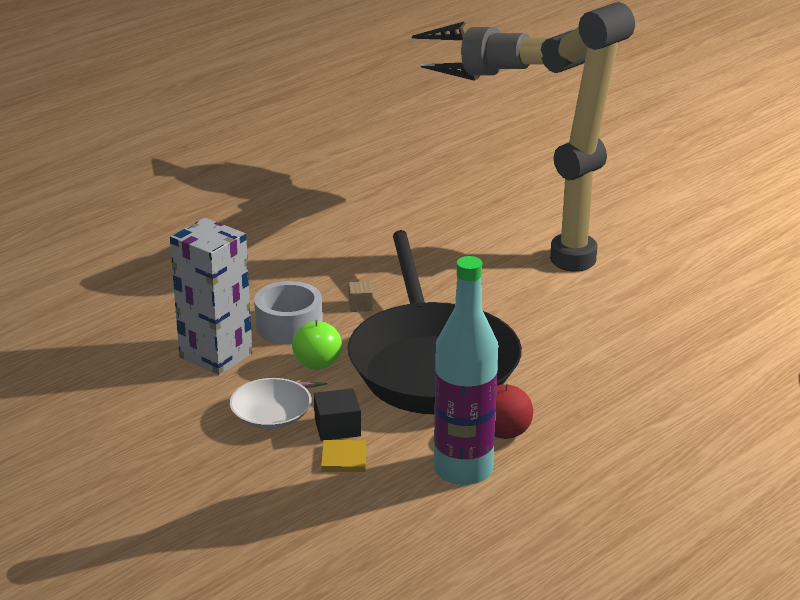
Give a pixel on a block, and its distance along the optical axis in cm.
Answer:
[337, 414], 207.5 cm

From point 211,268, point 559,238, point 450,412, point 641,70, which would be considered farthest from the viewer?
point 641,70

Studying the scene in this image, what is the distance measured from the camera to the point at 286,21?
335.8 centimetres

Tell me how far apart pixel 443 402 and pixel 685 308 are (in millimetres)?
569

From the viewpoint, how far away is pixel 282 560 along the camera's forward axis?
6.195 feet

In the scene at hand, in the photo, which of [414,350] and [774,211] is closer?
[414,350]

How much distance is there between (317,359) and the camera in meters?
2.20

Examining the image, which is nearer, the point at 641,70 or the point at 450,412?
the point at 450,412

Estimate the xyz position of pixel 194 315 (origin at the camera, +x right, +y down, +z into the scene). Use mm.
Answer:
(-282, 21, 2197)

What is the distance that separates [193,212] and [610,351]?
2.500ft

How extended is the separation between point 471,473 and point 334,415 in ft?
0.66

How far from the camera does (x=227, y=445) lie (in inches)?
81.98

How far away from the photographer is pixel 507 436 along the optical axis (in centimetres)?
207.4

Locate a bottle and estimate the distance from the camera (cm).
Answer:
(465, 385), 193.4 cm

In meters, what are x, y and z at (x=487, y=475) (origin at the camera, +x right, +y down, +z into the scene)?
(0.111, 0.222, 2.023)

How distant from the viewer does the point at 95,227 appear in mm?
2586

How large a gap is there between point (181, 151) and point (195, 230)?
683mm

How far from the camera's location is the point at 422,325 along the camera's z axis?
7.551 feet

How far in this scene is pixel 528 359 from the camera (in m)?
2.26
